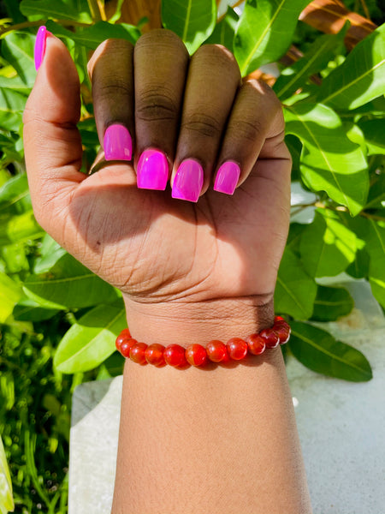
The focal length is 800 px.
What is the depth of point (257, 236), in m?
0.324
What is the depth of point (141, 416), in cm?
31.7
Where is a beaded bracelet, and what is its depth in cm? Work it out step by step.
Pixel: (202, 352)
Edge pixels: (121, 354), (287, 340)
Size in pixels = sqrt((287 - 121)^2 + (354 - 340)^2) = 167 px
True size: about 6.6 cm
Distance = focal length * true size / size in pixels = 800 * 6.6 / 167 = 31.6 cm
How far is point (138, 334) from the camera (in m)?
0.330
